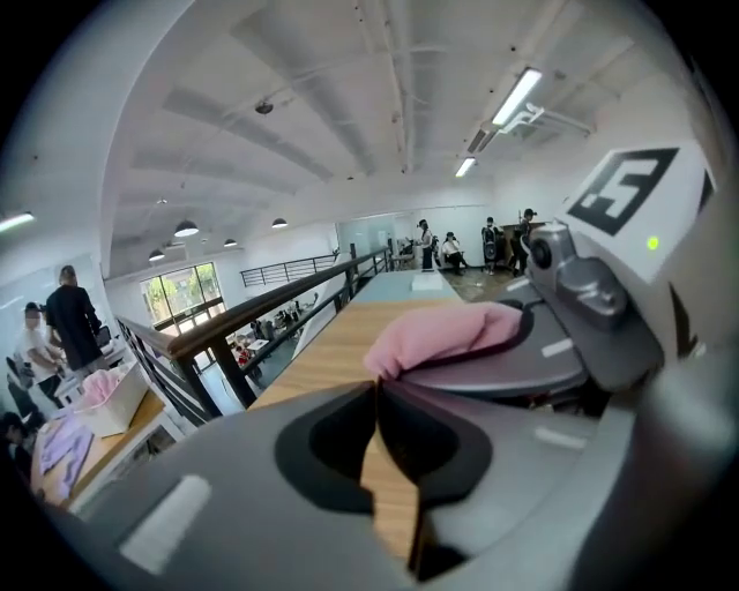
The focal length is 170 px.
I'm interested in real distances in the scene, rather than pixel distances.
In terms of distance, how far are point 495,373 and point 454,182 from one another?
263.33 inches

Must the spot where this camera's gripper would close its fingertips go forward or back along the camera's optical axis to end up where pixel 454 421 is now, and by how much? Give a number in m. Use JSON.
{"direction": "back", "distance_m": 0.055}

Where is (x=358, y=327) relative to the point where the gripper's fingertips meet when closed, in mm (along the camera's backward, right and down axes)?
(-818, -93, 122)

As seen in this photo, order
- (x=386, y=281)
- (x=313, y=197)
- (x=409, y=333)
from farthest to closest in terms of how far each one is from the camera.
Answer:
(x=313, y=197) > (x=386, y=281) > (x=409, y=333)

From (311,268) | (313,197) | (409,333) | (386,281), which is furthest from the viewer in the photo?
(311,268)

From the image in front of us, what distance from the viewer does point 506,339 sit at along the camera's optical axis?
7.9 cm

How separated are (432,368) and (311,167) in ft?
19.399

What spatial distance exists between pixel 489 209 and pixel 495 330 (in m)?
6.927

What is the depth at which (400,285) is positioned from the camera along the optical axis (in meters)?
1.658

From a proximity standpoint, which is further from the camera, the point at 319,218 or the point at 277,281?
the point at 277,281

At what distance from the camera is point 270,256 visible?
21.103 ft

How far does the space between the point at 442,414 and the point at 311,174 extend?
6314 millimetres

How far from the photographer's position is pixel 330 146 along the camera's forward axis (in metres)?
3.482

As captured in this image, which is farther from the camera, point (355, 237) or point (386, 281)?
point (355, 237)

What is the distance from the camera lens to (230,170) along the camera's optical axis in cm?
309.6

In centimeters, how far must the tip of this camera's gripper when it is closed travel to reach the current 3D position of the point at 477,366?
5.7

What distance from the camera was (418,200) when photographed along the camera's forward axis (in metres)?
5.285

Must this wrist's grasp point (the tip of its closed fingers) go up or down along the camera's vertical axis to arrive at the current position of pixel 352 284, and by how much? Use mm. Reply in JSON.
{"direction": "up", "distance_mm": 172}

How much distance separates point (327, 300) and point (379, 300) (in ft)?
1.374

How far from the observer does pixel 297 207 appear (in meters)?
5.712

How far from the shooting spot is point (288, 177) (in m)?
4.509

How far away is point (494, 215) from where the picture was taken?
5024 millimetres

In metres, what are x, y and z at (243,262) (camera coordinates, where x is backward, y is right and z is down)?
(-6.603, -5.824, -1.439)

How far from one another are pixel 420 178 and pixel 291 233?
503.6 centimetres

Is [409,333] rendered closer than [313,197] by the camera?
Yes

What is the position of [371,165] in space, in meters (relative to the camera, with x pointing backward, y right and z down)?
(-4.798, -0.097, -4.127)

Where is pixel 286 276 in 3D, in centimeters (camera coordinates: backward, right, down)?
(-657.6, -352.4, -74.8)
